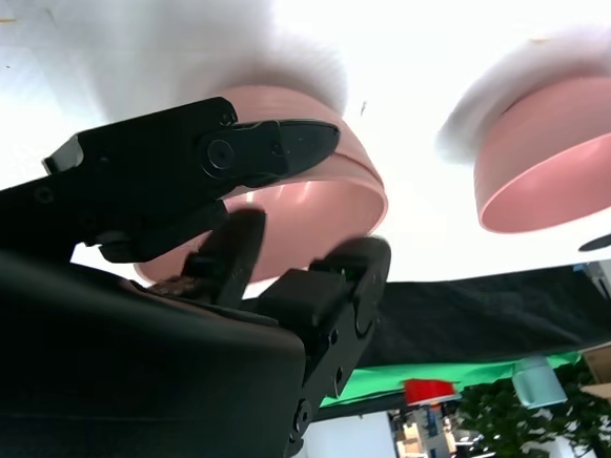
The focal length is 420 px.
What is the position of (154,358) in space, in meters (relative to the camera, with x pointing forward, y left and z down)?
(0.063, 0.023, 0.020)

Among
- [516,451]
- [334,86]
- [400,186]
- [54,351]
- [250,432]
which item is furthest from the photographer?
[516,451]

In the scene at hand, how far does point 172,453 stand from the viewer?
0.068 metres

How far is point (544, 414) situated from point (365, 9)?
4.134 meters

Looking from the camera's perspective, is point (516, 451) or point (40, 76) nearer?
point (40, 76)

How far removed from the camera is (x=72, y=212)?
77 millimetres

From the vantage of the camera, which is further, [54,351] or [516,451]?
[516,451]

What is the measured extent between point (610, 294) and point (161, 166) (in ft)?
3.255

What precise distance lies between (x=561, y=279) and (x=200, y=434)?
35.79 inches

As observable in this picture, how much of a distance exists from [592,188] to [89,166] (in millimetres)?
312

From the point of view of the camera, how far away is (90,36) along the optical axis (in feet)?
0.545

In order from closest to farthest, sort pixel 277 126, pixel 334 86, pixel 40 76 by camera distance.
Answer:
pixel 277 126
pixel 40 76
pixel 334 86

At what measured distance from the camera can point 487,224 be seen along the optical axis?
0.268m

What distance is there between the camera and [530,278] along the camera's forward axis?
795 millimetres

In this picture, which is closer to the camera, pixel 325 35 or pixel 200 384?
pixel 200 384

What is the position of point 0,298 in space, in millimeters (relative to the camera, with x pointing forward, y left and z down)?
(53, 39, 9)

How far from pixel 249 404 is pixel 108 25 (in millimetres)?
156

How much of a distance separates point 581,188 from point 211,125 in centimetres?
28.5

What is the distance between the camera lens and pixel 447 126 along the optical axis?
0.852 feet

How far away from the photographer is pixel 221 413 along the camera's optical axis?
0.074 metres

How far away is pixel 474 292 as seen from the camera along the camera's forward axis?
77.6 cm

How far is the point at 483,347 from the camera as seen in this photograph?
29.50 inches

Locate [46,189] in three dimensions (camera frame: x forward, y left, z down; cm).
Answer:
(7.4, 4.6, -0.7)
